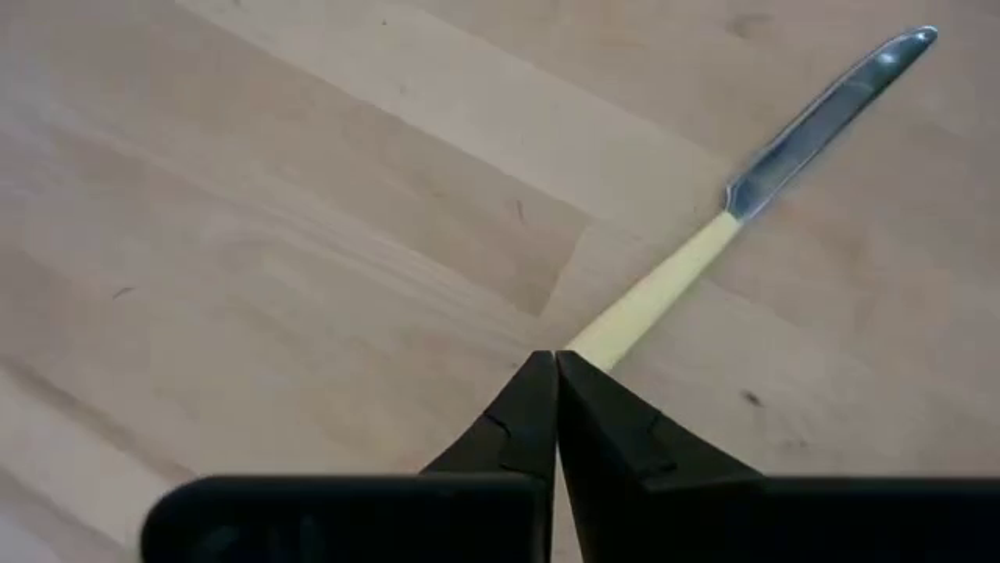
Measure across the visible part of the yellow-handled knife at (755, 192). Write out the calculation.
Real size ≈ 1.6 cm
Edge pixels: (737, 175), (766, 203)
Apparent size = √((766 − 737)² + (203 − 175)²) = 40 px
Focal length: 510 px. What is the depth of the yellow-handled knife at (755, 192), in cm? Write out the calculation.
Depth = focal length × real size / apparent size = 510 × 1.6 / 40 = 20.4 cm
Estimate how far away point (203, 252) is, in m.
0.233
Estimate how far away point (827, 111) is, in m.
0.199
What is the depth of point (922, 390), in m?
0.193
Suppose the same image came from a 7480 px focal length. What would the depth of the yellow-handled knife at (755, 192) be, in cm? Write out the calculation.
Depth = focal length × real size / apparent size = 7480 × 1.6 / 40 = 299.2 cm
